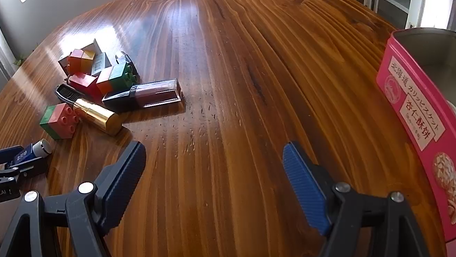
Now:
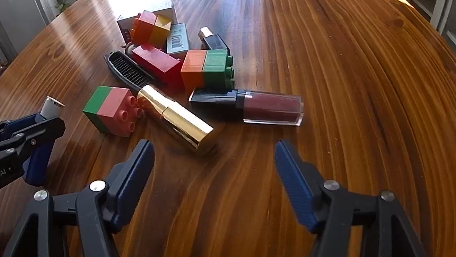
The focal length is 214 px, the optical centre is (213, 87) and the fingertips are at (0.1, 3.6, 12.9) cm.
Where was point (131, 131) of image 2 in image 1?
[72, 132]
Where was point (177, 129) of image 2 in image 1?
[95, 120]
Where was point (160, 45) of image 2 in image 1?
[88, 71]
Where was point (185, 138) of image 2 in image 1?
[99, 125]
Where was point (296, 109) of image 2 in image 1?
[172, 87]
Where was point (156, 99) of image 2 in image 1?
[83, 105]
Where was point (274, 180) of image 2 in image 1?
[160, 140]
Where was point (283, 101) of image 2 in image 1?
[162, 85]
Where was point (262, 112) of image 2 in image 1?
[149, 96]
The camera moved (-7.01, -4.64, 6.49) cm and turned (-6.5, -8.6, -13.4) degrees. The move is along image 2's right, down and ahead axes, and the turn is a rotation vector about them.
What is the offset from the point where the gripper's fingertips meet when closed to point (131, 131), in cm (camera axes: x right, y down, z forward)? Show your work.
Match in image 1: (72, 132)
Lens distortion: noticeable, but triangulation still works here
Corrected for the turn = (72, 132) rotated by (6.5, 8.6, 13.4) degrees = (112, 78)
Disparity in y = 78 − 131 = -53 px
Pixels from centre = 78 − 87 = -9 px
Depth = (focal length × move down − pixels from centre × move ahead) ÷ disparity = (214 × (-4.64) − (-9) × 6.49) ÷ (-53) = (-992.96 − (-58.41)) ÷ (-53) = -934.55 ÷ (-53) = 17.6 cm
Right of the camera ≈ -7.2 cm
Down from the camera ≈ 3.8 cm
Offset = (right, down, depth) − fingertips = (-7.2, 3.8, 17.6) − (0.1, 3.6, 12.9) = (-7.3, 0.2, 4.7) cm
Between the fingers? no
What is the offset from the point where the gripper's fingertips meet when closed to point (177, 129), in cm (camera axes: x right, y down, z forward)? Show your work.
Match in image 1: (95, 120)
Lens distortion: noticeable, but triangulation still works here
Corrected for the turn = (95, 120) rotated by (6.5, 8.6, 13.4) degrees = (133, 72)
Disparity in y = 72 − 129 = -57 px
Pixels from centre = 72 − 87 = -15 px
Depth = (focal length × move down − pixels from centre × move ahead) ÷ disparity = (214 × (-4.64) − (-15) × 6.49) ÷ (-57) = (-992.96 − (-97.35)) ÷ (-57) = -895.61 ÷ (-57) = 15.7 cm
Right of the camera = (x − centre x) × depth ÷ focal length = (177 − 213) × 15.7 ÷ 214 = -2.6 cm
Down from the camera = (y − centre y) × depth ÷ focal length = (129 − 87) × 15.7 ÷ 214 = 3.1 cm
Offset = (right, down, depth) − fingertips = (-2.6, 3.1, 15.7) − (0.1, 3.6, 12.9) = (-2.7, -0.5, 2.8) cm
Between the fingers? no
